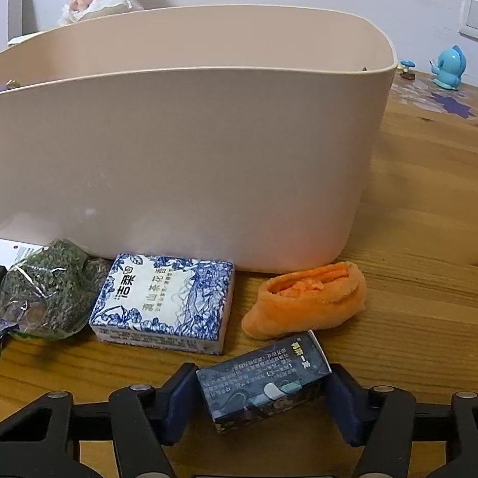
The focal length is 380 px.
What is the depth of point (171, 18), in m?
0.26
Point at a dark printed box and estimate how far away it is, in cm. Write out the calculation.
Position in the image: (256, 385)
Edge pixels: (206, 403), (326, 359)
Size in pixels = √((326 − 206)² + (403 − 359)²) = 128 px
Real size ≈ 4.5 cm
Distance from the camera = focal length × real size ÷ size in pixels = 380 × 4.5 ÷ 128 = 13.4 cm
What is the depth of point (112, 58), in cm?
28.3
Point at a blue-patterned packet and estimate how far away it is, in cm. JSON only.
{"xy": [169, 303], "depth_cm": 16.8}
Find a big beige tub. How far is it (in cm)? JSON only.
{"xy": [217, 131], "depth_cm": 13.3}
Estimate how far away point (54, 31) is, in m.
0.25
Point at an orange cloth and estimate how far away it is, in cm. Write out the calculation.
Position in the image: (321, 298)
Edge pixels: (246, 314), (366, 288)
Size in pixels = √((366 − 246)² + (314 − 288)²) = 123 px
Real size ≈ 5.8 cm
Distance from the camera = focal length × real size ÷ size in pixels = 380 × 5.8 ÷ 123 = 17.9 cm
